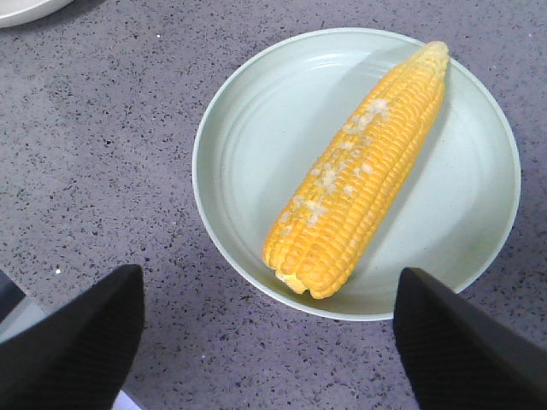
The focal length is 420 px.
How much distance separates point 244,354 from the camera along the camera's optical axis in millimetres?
238

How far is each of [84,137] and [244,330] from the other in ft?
0.58

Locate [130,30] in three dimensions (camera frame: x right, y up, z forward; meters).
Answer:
(-0.114, 0.127, 0.338)

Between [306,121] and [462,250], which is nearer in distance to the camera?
[462,250]

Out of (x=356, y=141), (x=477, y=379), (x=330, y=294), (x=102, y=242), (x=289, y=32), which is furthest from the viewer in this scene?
(x=289, y=32)

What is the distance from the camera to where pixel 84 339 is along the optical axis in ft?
0.26

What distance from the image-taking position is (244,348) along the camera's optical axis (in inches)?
9.43

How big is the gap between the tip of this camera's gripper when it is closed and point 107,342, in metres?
0.05

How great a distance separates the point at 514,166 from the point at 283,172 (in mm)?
135

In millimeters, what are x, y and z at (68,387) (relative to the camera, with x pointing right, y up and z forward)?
(-33, -32, 69)

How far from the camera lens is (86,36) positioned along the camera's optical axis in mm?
339

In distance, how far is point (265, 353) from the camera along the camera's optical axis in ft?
0.78

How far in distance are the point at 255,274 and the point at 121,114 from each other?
0.16 meters

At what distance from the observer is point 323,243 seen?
0.22 metres

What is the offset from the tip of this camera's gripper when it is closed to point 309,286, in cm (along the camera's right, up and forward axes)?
(1.8, -2.0, 9.7)

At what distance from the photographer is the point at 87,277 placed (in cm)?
26.4

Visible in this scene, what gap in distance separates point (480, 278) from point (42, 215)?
0.904 feet

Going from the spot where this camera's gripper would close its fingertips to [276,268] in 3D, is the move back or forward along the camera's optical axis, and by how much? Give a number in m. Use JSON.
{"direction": "forward", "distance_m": 0.103}

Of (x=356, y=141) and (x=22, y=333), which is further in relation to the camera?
(x=356, y=141)

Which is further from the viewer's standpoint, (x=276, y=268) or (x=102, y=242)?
(x=102, y=242)

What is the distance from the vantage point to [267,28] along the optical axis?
32.7 cm

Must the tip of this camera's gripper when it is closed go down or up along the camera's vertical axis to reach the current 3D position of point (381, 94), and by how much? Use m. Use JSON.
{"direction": "up", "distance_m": 0.087}

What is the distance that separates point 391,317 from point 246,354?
0.15m

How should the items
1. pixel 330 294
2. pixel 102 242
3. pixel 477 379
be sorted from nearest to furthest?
pixel 477 379
pixel 330 294
pixel 102 242

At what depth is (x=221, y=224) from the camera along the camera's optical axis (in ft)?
0.84

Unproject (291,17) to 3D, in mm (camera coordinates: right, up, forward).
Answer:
(14, 134, 329)
